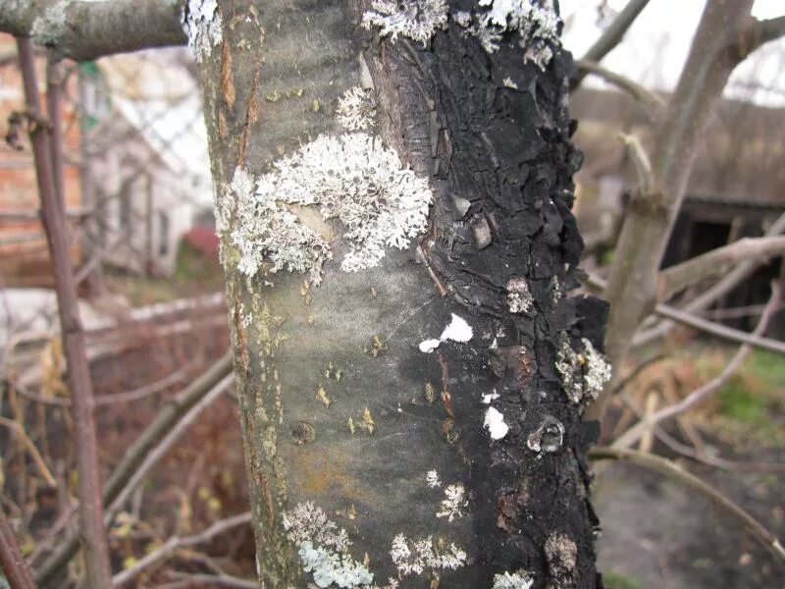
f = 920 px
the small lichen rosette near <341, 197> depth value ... 0.29 m
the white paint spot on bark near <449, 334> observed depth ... 0.29 m
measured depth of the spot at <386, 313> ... 0.29 m
